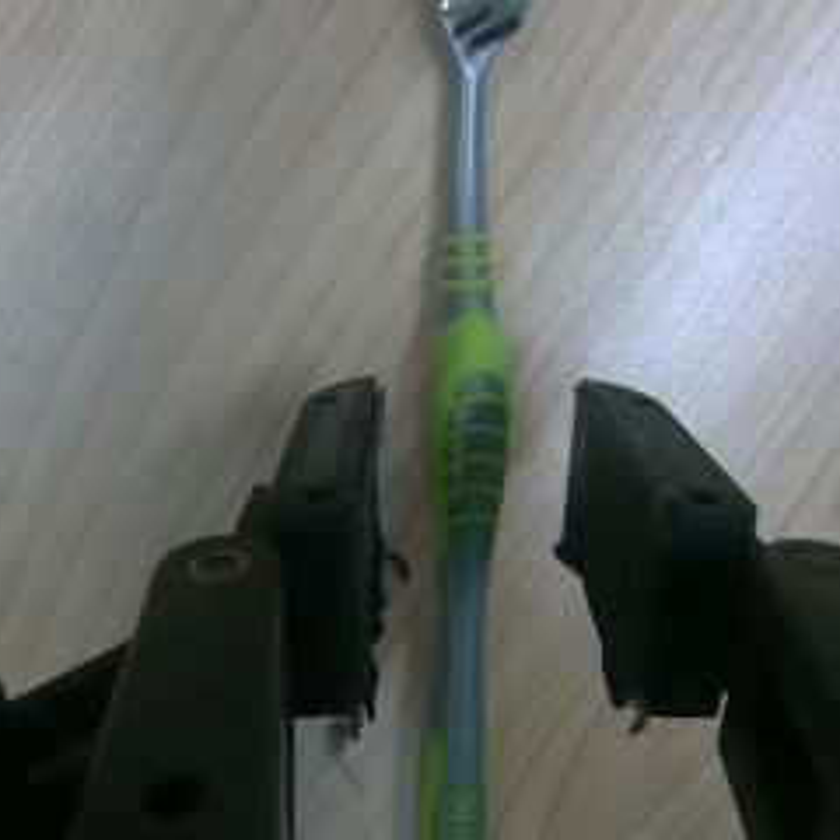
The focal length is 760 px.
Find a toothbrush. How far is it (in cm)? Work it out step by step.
Location: (484, 432)
Edge pixels: (435, 418), (505, 420)
Size in pixels = √((505 − 435)² + (420 − 418)²) = 70 px
Actual size ≈ 1.1 cm
Distance = focal length × actual size ÷ size in pixels = 760 × 1.1 ÷ 70 = 11.9 cm
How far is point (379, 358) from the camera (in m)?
0.12
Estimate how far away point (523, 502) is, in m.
0.13
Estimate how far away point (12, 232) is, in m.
0.12
